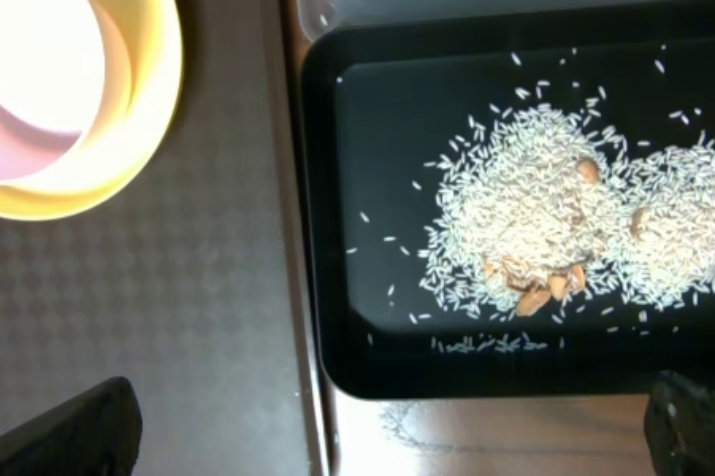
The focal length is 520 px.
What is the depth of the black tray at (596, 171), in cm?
26.3
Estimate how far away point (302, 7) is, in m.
0.275
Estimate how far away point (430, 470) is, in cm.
31.4
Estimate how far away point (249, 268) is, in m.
0.303
